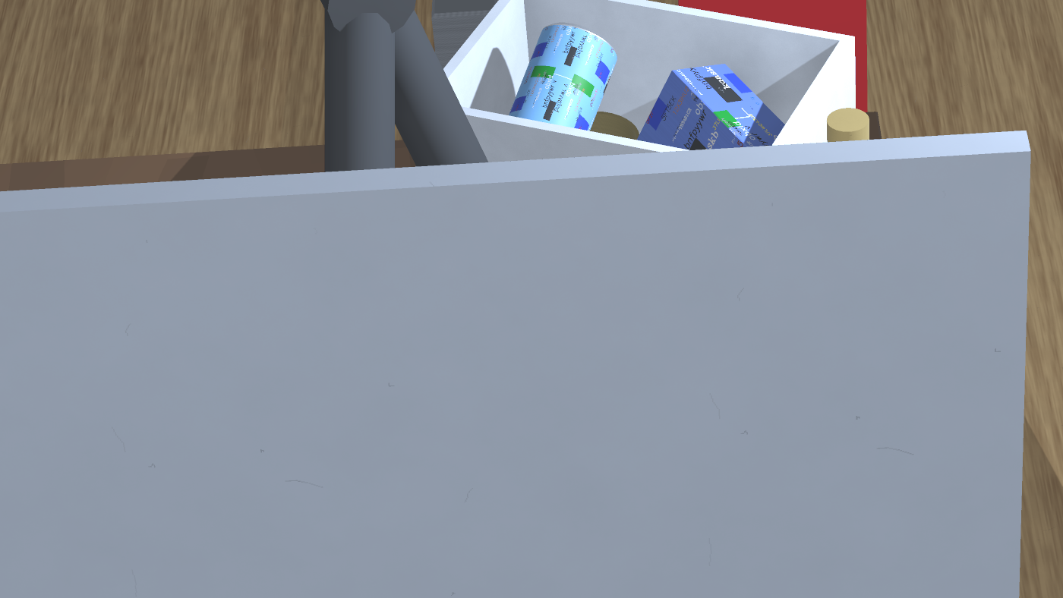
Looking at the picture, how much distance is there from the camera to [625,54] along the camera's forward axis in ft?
8.880

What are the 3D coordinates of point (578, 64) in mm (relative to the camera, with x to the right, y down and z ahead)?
(38, -189, 2607)

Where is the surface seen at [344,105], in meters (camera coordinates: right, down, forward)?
(-0.134, -0.139, 2.313)

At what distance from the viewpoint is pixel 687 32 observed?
266.6 centimetres

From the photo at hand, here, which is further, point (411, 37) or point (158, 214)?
point (411, 37)

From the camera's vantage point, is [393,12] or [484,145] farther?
[484,145]

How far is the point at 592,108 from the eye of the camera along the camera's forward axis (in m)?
2.615

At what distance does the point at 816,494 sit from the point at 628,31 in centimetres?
85.9

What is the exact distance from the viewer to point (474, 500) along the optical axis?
190.8 cm

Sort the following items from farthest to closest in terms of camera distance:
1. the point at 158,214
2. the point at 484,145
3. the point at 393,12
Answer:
the point at 484,145
the point at 393,12
the point at 158,214

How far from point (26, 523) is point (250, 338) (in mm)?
197

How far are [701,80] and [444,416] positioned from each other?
81.6cm

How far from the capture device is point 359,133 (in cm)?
231.2

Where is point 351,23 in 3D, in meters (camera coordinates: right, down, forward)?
(-0.128, -0.197, 2.310)

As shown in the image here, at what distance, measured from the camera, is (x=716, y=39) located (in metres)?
2.658

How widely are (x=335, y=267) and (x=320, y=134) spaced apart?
2.559 meters

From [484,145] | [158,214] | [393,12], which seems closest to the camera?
[158,214]

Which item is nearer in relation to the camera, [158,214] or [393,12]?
[158,214]

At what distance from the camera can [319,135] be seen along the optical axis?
434.8cm

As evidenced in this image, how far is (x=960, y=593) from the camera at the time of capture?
6.409ft

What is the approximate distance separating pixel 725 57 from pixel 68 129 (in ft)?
6.268

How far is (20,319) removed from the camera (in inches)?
71.89

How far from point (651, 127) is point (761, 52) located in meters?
0.110
